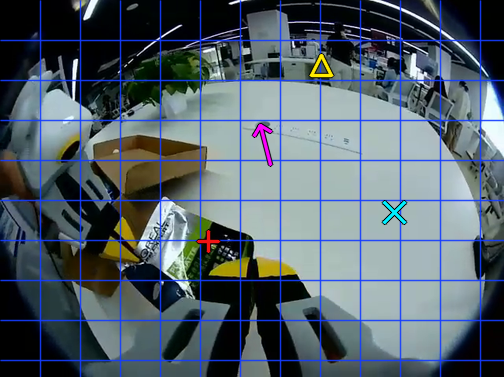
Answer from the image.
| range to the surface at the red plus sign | 6.4 inches |
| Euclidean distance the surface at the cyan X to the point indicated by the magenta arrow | 13.9 inches |
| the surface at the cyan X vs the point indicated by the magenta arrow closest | the surface at the cyan X |
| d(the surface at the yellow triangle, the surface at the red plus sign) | 121.1 inches |
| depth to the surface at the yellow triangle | 81.1 inches |
